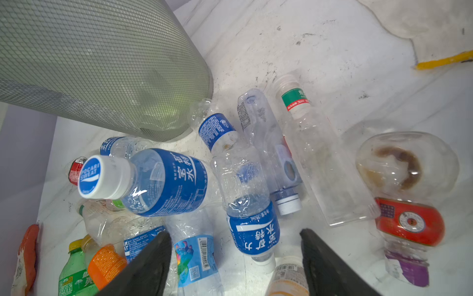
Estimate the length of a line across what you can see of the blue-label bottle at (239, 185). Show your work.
Physical span ≈ 5.5 cm
Opposite edges: (221, 192), (264, 176)
Span in pixels = sqrt((264 - 221)^2 + (192 - 176)^2) = 46 px
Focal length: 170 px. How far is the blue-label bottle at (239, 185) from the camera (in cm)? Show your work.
Distance from the camera = focal length * physical span / span in pixels = 170 * 5.5 / 46 = 20.3 cm
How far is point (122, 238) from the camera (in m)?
0.345
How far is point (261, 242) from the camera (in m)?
0.198
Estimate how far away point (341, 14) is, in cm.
29.0
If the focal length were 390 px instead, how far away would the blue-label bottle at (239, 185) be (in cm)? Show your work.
Distance from the camera = focal length * physical span / span in pixels = 390 * 5.5 / 46 = 46.6 cm
